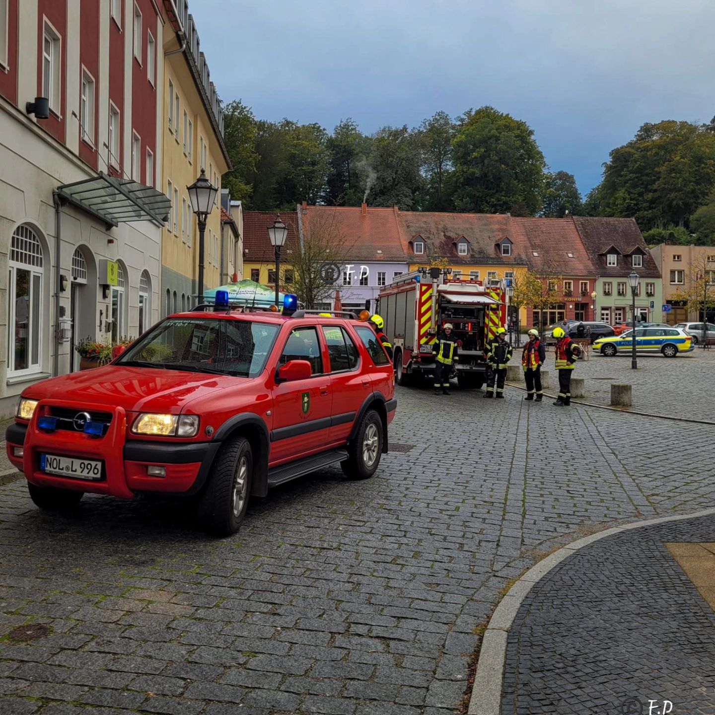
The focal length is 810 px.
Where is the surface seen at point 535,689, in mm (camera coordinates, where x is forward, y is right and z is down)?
(3738, 820, 1534)

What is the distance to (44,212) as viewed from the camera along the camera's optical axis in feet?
46.1

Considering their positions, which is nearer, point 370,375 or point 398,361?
point 370,375

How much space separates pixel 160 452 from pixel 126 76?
1754 centimetres

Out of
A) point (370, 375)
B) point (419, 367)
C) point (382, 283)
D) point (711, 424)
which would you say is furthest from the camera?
point (382, 283)

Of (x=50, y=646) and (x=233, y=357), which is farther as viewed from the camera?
(x=233, y=357)

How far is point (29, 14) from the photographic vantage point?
13.2m

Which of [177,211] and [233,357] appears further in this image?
[177,211]

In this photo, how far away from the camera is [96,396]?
5.79 m

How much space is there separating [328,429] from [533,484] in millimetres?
2580

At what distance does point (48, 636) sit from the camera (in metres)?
4.11

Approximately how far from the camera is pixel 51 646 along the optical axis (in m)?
4.00

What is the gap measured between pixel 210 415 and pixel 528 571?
8.23 feet

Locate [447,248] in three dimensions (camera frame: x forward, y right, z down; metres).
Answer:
(72.50, 8.08, -9.81)

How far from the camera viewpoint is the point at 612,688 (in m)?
3.73

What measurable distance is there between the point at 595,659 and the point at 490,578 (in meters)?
1.51

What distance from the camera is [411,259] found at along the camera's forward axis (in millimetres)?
70125

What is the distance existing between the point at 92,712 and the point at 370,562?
105 inches

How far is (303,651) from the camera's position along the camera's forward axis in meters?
4.12

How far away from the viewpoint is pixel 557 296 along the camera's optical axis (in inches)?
2734

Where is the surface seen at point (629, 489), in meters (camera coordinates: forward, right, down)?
(8.84, 2.97, 1.45)

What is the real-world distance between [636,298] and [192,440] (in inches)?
2960

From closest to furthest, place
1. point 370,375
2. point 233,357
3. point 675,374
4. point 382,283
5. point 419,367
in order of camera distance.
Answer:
point 233,357, point 370,375, point 419,367, point 675,374, point 382,283
